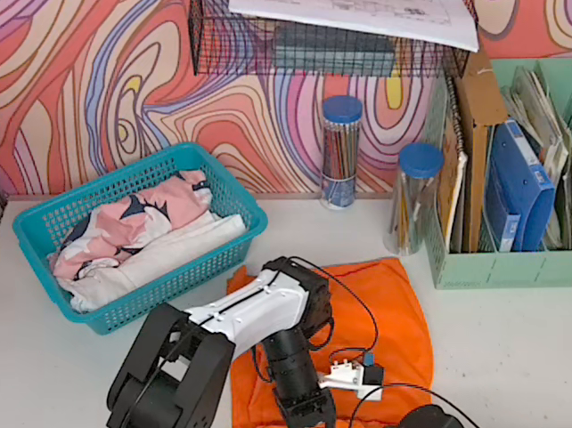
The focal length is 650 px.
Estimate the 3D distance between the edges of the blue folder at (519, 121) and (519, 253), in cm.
20.3
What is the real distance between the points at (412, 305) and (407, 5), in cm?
45.4
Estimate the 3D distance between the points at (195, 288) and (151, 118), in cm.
31.3
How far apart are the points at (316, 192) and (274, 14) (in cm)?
52.5
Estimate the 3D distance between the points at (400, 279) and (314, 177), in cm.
28.9
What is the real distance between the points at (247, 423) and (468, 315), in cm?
39.3
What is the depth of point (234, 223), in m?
1.086
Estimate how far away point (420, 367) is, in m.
0.980
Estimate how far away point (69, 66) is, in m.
1.056
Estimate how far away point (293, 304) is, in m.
0.753
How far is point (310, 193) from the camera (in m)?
1.259
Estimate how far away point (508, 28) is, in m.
1.017
